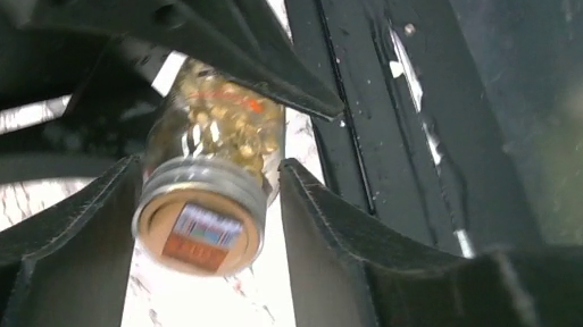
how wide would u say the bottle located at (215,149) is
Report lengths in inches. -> ~1.9in
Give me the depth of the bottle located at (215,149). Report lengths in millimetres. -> ~136mm
